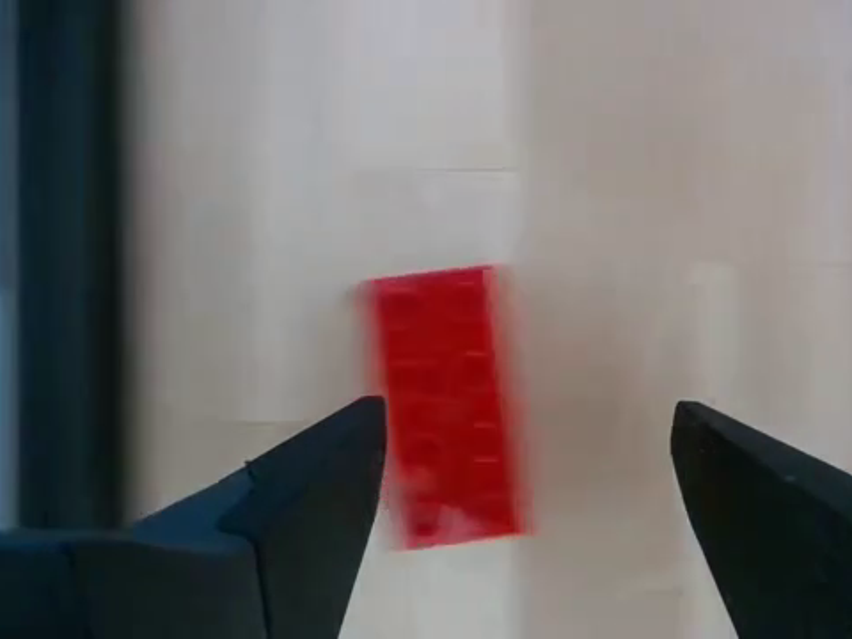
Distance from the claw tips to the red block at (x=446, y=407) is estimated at 28 mm.
